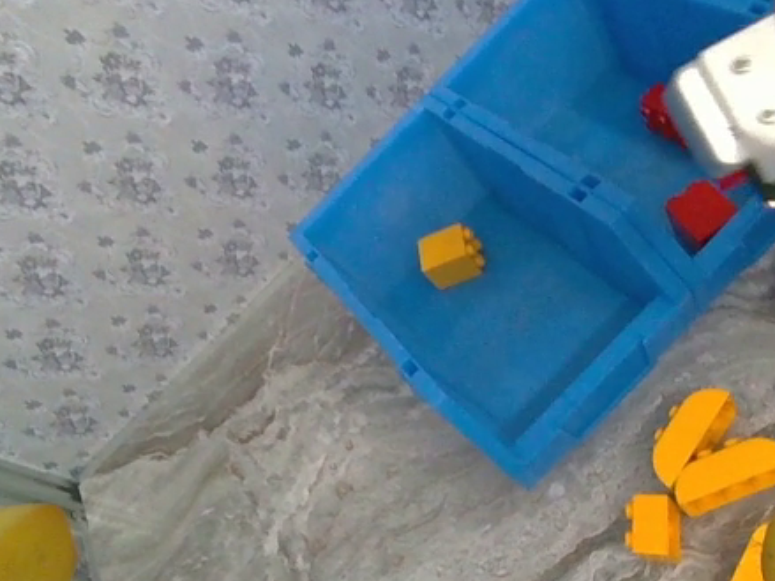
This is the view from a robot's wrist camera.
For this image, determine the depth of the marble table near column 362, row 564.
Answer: 0.49 m
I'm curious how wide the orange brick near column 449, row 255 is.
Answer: 0.05 m
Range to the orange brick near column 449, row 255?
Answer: 0.54 m
